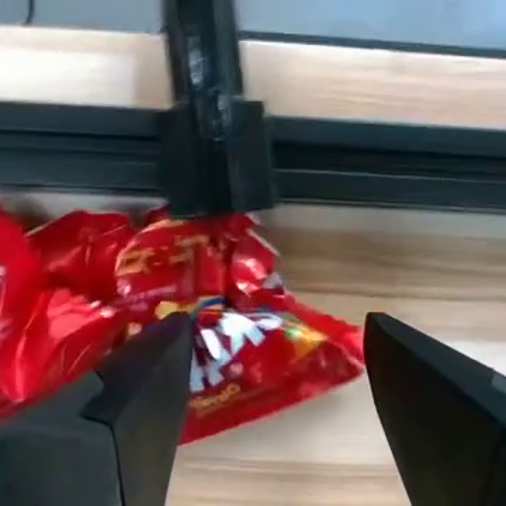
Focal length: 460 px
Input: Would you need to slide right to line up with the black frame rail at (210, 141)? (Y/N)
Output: N
